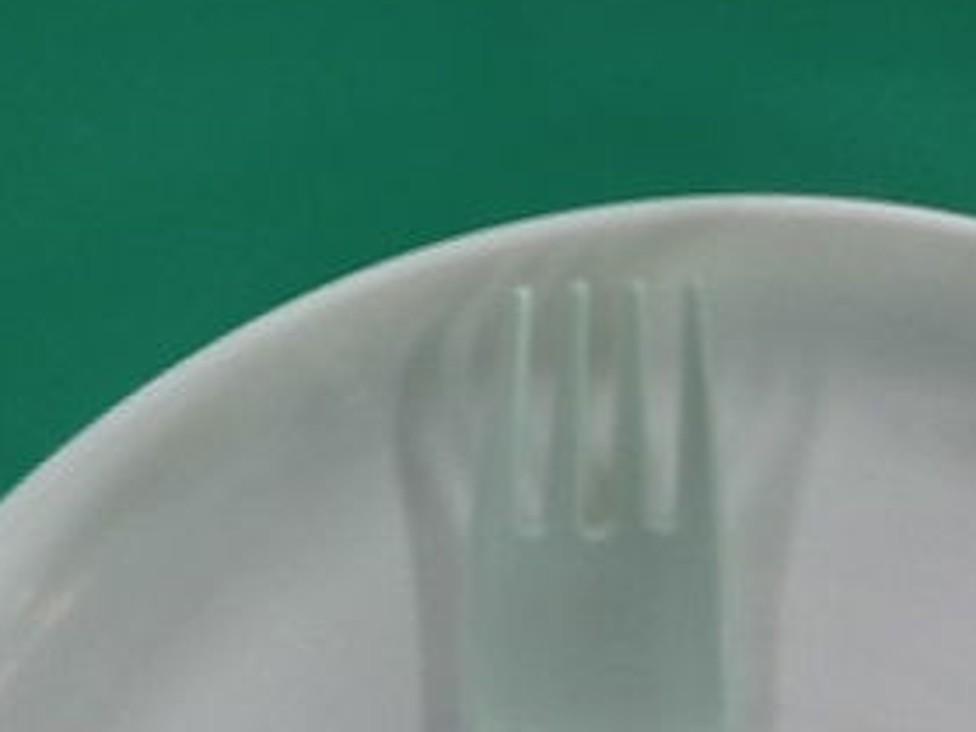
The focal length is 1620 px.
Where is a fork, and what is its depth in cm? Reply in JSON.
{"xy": [589, 607], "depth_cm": 15.2}
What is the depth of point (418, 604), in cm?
15.3
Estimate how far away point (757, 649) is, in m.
0.155
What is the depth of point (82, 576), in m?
0.144
